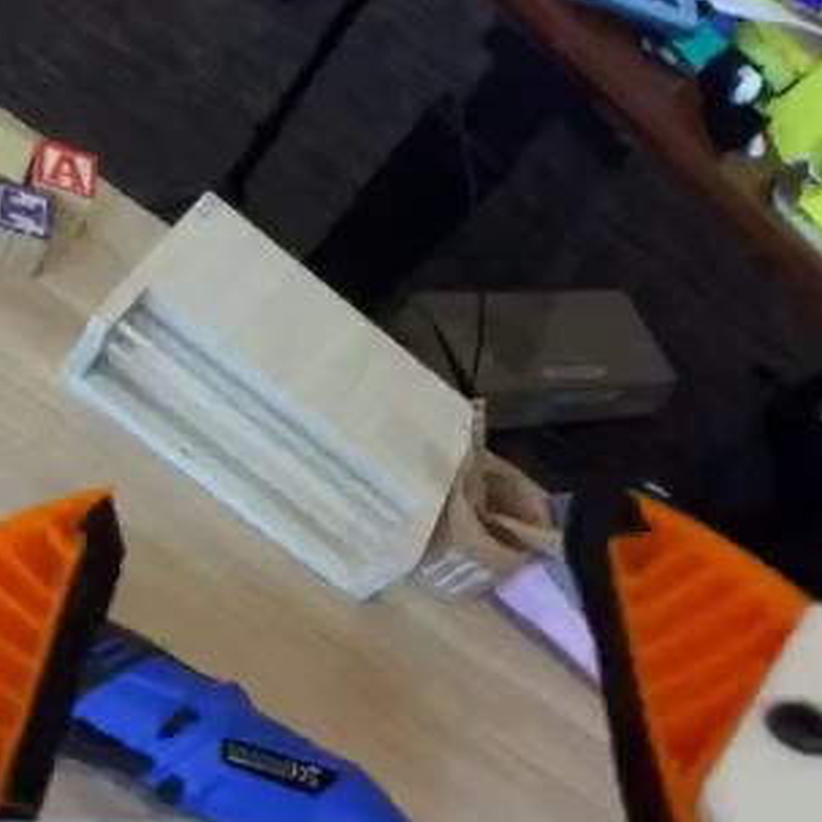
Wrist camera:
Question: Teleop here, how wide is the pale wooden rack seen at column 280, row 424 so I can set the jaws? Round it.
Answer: I'd put it at 13 centimeters.

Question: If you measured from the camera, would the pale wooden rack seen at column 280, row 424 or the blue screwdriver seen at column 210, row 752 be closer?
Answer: The blue screwdriver is nearer.

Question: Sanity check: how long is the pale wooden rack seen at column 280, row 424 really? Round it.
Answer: Looks like 19 centimeters.

